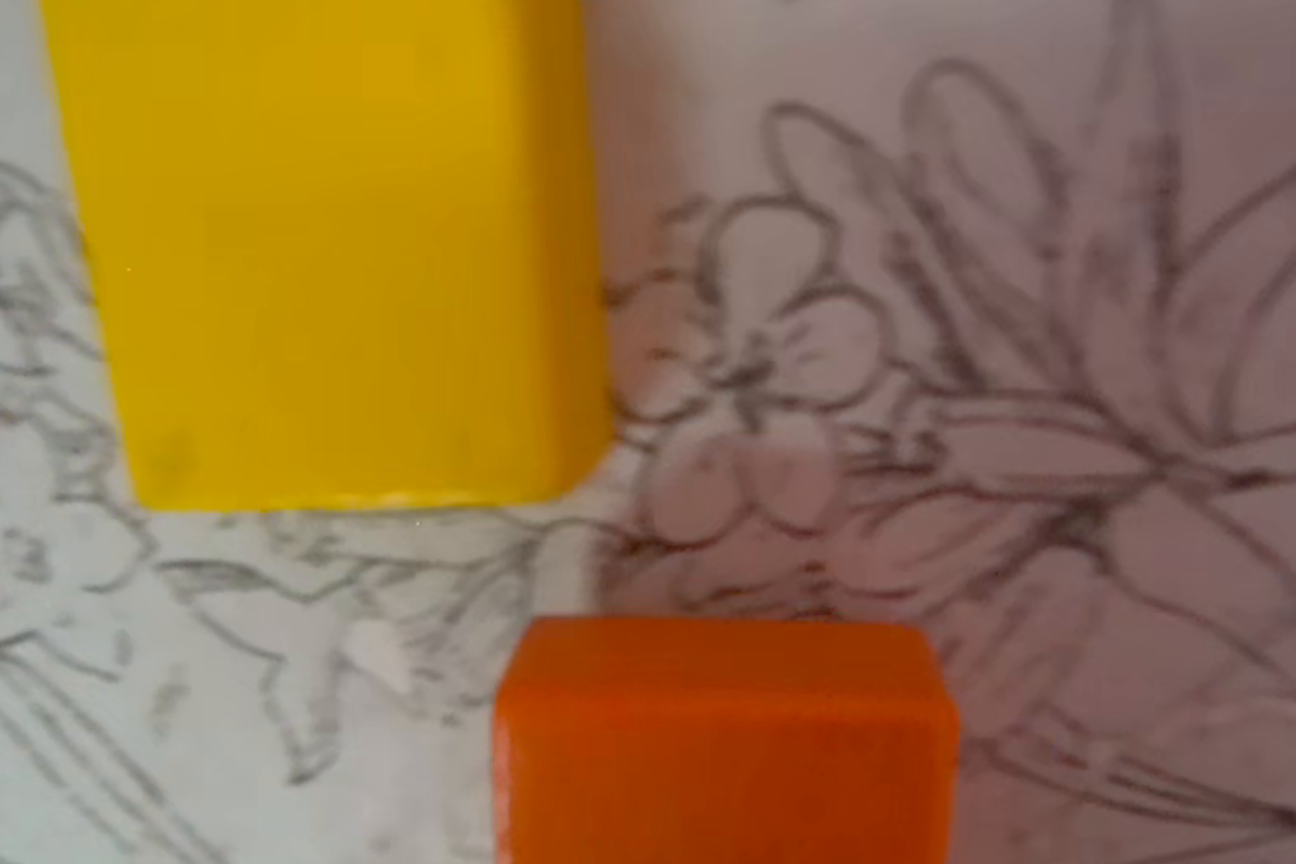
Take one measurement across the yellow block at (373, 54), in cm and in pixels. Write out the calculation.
Actual size: about 3.5 cm
Edge pixels: (52, 77), (585, 39)
Size in the image = sqrt((585 - 52)^2 + (77 - 39)^2) = 534 px
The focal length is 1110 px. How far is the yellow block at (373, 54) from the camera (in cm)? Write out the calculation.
Distance = focal length * actual size / size in the image = 1110 * 3.5 / 534 = 7.3 cm
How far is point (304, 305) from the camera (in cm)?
7.4
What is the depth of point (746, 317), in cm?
8.0
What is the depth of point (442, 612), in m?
0.09
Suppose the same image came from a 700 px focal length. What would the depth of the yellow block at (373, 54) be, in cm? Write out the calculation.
Distance = focal length * actual size / size in the image = 700 * 3.5 / 534 = 4.6 cm
